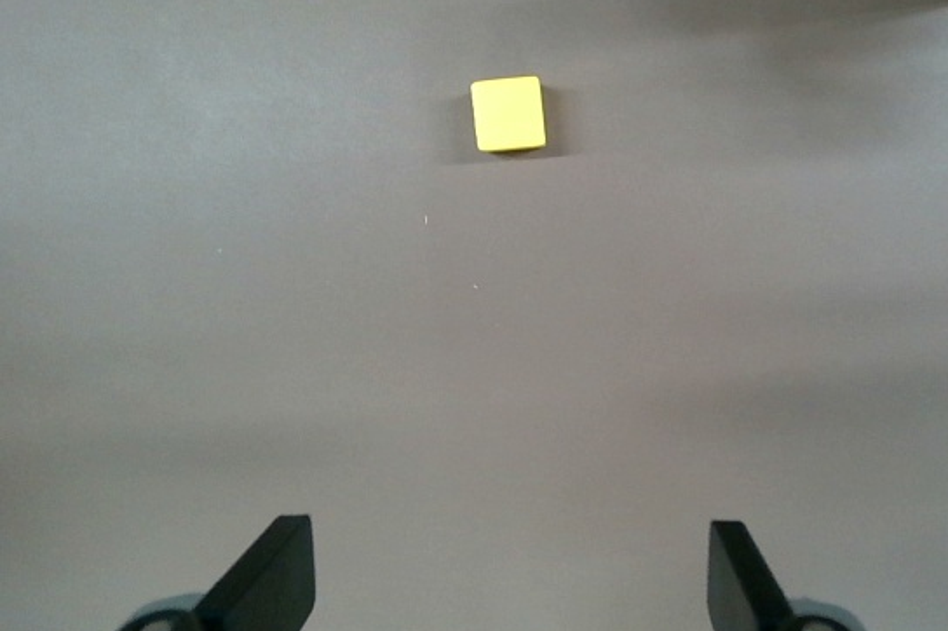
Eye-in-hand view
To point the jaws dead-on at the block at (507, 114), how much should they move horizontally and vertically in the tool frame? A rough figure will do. 3 centimetres left, 15 centimetres up
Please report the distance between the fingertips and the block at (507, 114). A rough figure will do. 38 centimetres
